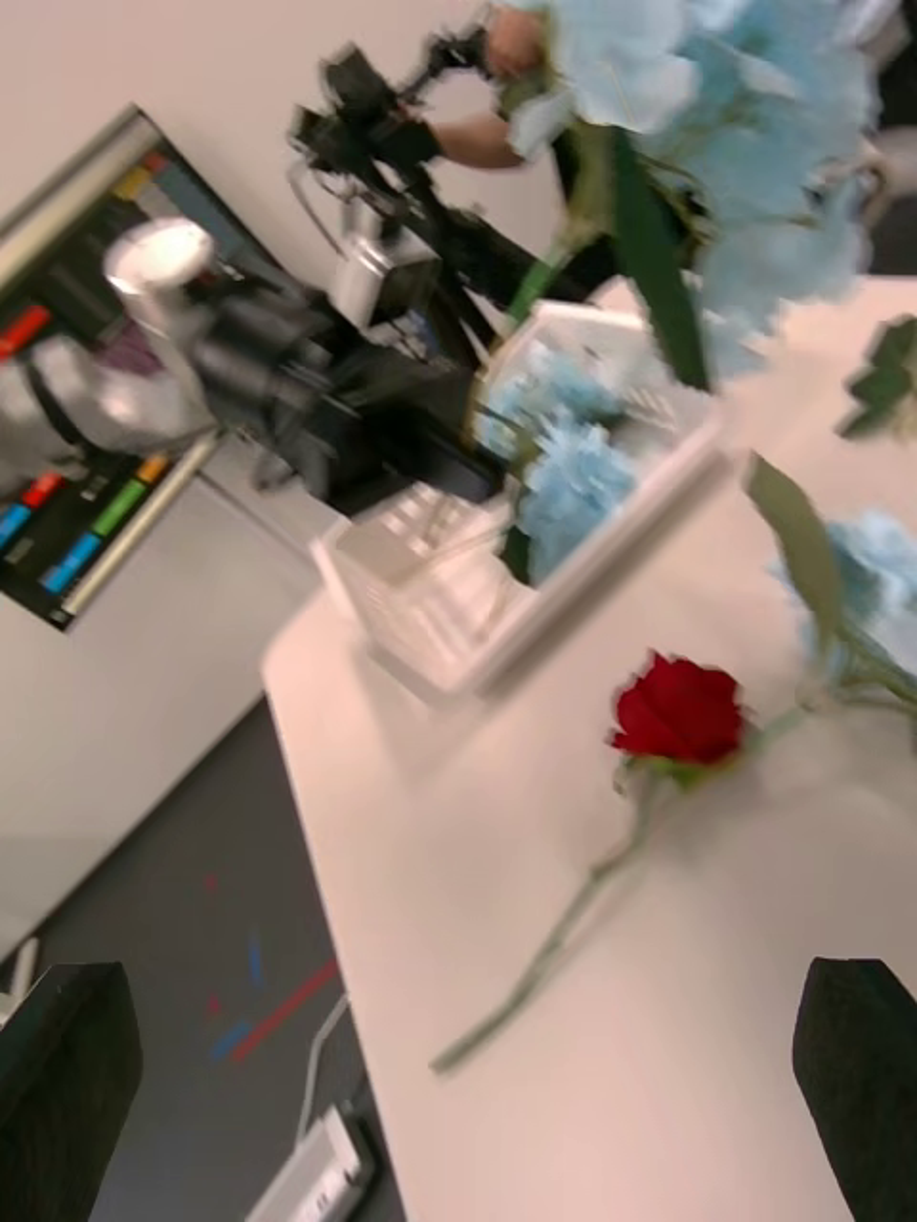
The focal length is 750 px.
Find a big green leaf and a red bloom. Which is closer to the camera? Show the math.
Big green leaf: at (803, 541), depth: about 38.5 cm
Red bloom: at (682, 711), depth: about 43.8 cm
Depths: 38.5 < 43.8
Closer to the camera: big green leaf
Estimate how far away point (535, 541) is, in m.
0.670
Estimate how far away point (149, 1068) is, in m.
1.907
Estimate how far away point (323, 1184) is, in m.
1.287
